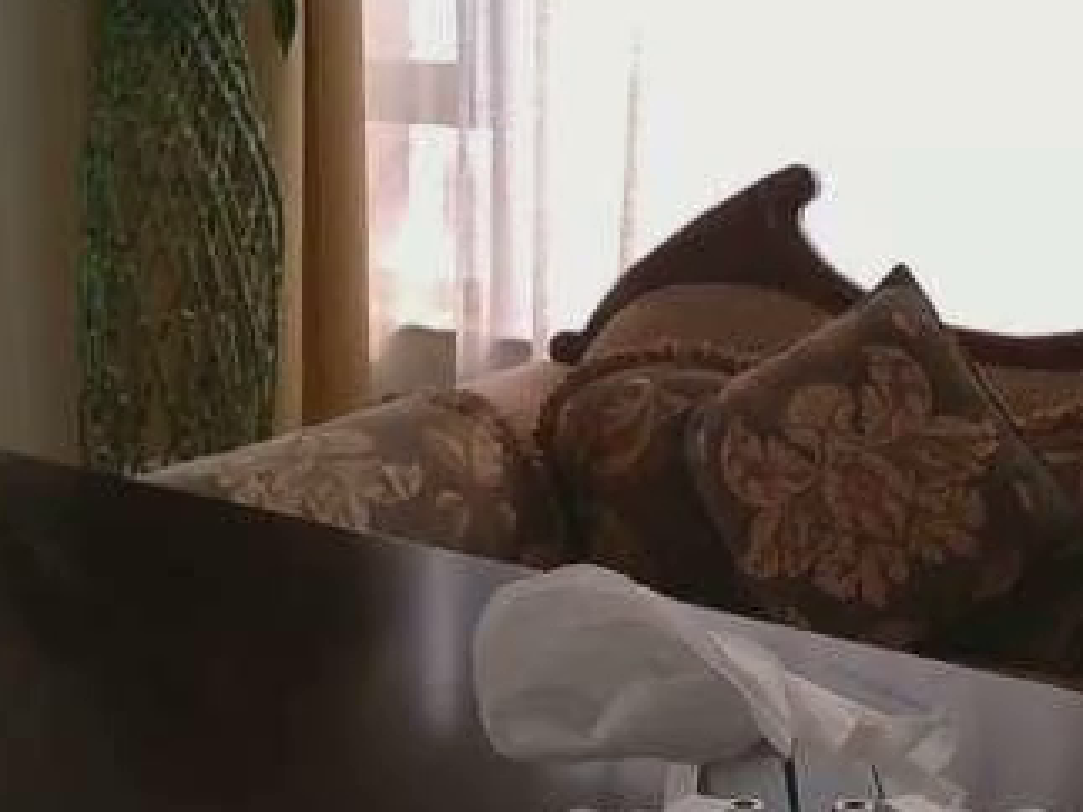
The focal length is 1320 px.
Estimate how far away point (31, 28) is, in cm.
255.8
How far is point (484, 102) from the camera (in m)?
2.518
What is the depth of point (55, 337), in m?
2.720
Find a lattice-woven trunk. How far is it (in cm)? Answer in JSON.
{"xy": [182, 203], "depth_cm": 195.9}
